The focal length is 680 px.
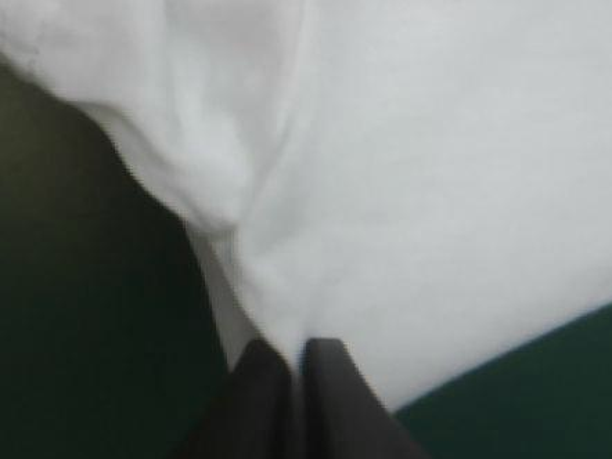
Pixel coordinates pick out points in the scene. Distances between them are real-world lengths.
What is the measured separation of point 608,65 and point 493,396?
9.3 cm

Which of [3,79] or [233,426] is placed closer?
[233,426]

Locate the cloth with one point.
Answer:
(438, 145)

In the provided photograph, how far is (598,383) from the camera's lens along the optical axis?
0.632 ft

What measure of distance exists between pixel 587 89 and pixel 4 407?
0.171 metres

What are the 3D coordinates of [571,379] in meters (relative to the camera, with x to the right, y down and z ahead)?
(0.073, 0.041, 0.192)

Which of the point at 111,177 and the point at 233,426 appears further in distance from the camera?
the point at 111,177

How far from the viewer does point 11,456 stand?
197 mm

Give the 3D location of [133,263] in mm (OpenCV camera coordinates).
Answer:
(-44, 9, 176)

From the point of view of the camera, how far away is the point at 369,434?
0.281ft

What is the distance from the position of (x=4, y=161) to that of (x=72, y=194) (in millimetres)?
18

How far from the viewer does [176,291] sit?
0.588 feet

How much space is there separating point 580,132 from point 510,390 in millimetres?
77

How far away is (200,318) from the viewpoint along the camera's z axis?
18.3cm

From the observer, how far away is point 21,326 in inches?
7.17

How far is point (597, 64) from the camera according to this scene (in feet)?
0.503

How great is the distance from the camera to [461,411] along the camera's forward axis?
7.66 inches
